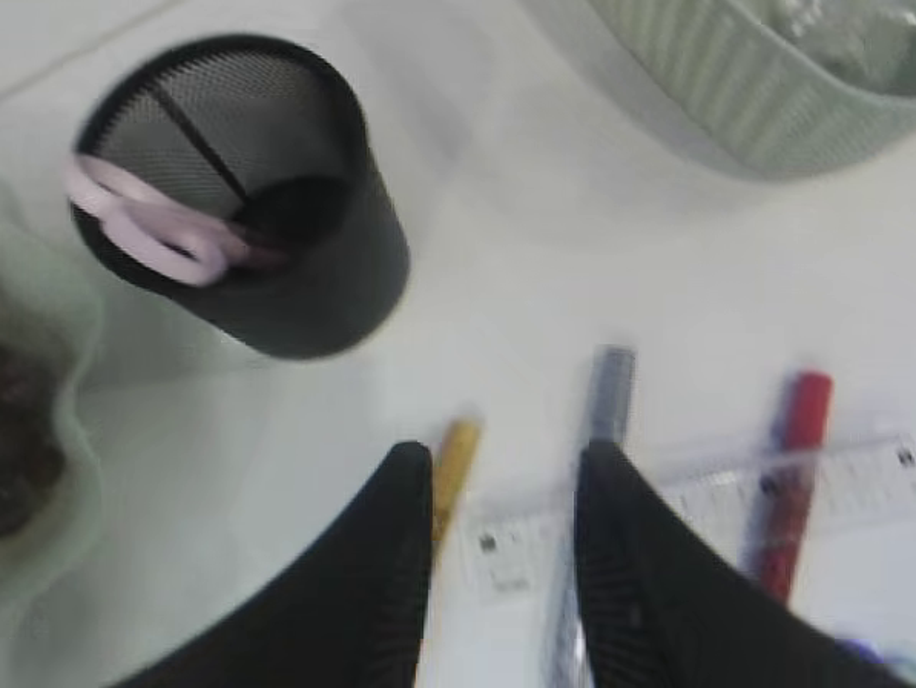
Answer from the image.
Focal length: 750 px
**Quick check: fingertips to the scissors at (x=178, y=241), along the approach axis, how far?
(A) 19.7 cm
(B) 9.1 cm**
(B)

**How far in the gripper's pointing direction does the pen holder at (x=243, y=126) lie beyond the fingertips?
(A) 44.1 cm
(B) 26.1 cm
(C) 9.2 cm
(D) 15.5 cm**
(D)

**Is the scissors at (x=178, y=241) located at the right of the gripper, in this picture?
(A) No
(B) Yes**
(A)

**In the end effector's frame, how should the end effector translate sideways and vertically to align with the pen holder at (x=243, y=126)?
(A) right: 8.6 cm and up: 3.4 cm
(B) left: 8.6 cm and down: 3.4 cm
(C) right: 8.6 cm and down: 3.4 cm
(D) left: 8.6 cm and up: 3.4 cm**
(D)

